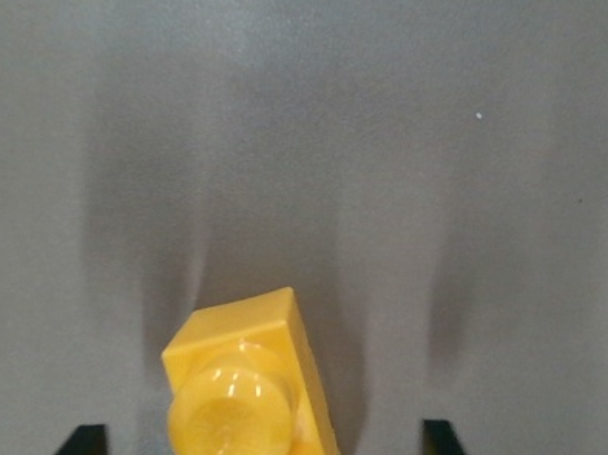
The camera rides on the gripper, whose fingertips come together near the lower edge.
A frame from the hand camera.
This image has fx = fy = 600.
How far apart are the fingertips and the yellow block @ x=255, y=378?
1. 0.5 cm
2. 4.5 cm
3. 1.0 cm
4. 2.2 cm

2.

